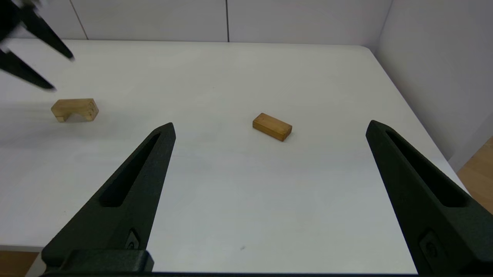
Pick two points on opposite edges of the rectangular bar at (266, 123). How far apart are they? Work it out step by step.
True size ≈ 6.3 cm
Edge pixels: (254, 118), (289, 134)
Size in pixels = √((289 − 254)² + (134 − 118)²) = 38 px
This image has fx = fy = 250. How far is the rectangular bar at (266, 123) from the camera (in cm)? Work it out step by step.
Distance = focal length × true size ÷ size in pixels = 250 × 6.3 ÷ 38 = 41.4 cm
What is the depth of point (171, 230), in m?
0.289
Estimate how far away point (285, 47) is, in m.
0.652
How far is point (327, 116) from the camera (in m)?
0.444
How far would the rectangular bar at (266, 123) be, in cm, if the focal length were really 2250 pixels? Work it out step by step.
Distance = focal length × true size ÷ size in pixels = 2250 × 6.3 ÷ 38 = 373.0 cm
